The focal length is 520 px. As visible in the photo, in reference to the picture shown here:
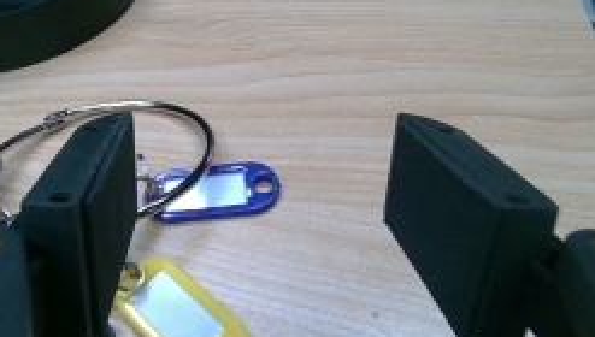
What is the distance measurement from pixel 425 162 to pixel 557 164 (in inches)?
4.75

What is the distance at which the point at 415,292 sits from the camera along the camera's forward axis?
0.160 meters

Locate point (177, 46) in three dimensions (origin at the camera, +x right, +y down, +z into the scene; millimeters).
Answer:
(-59, -60, 249)

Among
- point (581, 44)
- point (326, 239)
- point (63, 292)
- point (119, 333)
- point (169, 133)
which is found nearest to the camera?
point (63, 292)

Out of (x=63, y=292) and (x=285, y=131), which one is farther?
(x=285, y=131)

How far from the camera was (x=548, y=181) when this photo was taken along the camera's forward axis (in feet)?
0.622

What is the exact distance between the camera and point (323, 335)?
0.492ft

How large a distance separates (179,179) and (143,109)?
0.170ft

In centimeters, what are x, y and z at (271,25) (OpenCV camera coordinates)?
(-1.4, -7.2, 26.1)

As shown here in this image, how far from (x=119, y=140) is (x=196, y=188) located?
0.282 ft

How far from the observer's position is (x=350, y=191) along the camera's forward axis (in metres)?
0.186

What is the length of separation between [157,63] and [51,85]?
0.166ft

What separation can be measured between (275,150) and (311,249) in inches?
1.81

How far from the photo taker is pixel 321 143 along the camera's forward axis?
7.97 inches

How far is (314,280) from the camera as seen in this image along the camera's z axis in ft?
0.531

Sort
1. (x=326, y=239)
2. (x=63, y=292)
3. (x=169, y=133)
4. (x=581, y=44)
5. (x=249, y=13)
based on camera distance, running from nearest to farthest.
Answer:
(x=63, y=292), (x=326, y=239), (x=169, y=133), (x=581, y=44), (x=249, y=13)

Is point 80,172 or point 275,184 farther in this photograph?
point 275,184

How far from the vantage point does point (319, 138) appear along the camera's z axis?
0.204 m

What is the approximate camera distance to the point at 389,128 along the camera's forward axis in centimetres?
20.8

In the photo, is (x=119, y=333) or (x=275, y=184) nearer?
(x=119, y=333)

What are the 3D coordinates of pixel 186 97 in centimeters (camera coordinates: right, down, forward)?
(-4.8, -3.1, 22.2)

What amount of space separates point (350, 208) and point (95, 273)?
11.5 centimetres

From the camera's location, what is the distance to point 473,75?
0.755 feet
